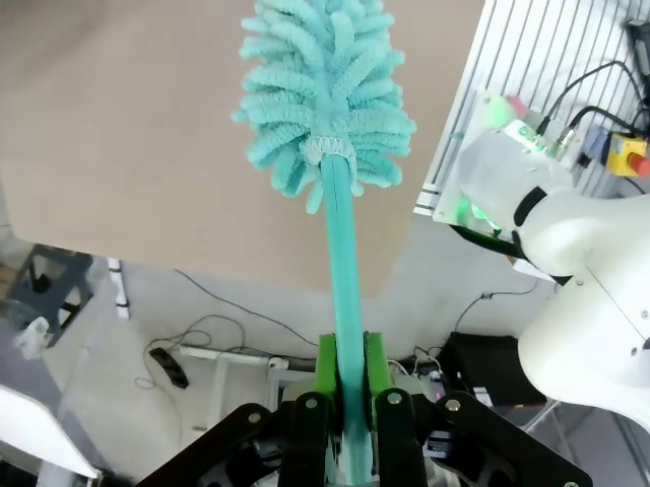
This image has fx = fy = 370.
[request] Which object lies further away from the lens, the spot at pixel (480, 323) or the spot at pixel (562, 385)?
[reply] the spot at pixel (480, 323)
[request] Can you tell how far the spot at pixel (106, 377) is from the camera, in centimetres?
[reply] about 207 centimeters
[request] Compute the depth of the spot at pixel (132, 238) in camera coordinates. Answer in centimetres.
[reply] about 46 centimeters
[request] what depth is the spot at pixel (117, 132) at
Answer in centimetres.
[reply] about 37 centimeters
[request] Along the viewing direction, how far away is the spot at pixel (328, 278), in centimetres?
[reply] about 52 centimeters
